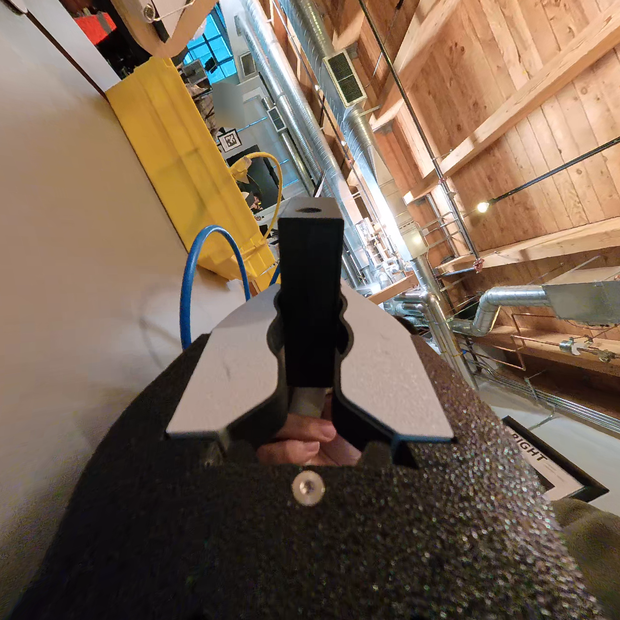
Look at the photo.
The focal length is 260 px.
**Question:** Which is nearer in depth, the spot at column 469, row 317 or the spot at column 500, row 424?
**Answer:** The spot at column 500, row 424

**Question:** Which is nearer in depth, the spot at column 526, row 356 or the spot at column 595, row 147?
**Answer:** The spot at column 595, row 147

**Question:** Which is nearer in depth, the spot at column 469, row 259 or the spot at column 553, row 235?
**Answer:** The spot at column 553, row 235

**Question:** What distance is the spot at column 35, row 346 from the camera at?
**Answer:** 0.10 m

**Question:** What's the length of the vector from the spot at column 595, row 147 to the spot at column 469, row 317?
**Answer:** 2.52 m

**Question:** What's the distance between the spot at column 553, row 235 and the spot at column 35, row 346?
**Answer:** 3.62 m

